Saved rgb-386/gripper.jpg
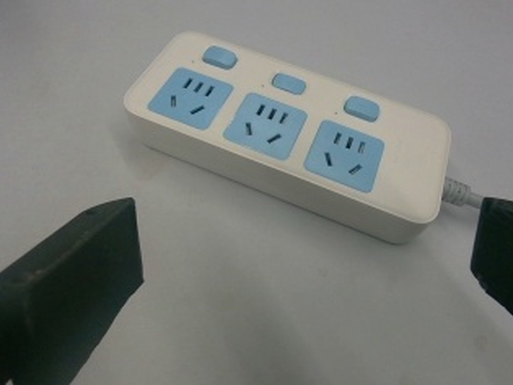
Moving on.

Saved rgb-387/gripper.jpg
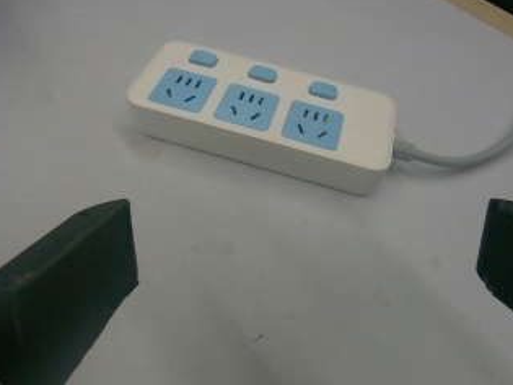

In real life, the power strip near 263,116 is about 16 centimeters long.
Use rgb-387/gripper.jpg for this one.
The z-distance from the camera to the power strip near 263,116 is 21 centimeters.
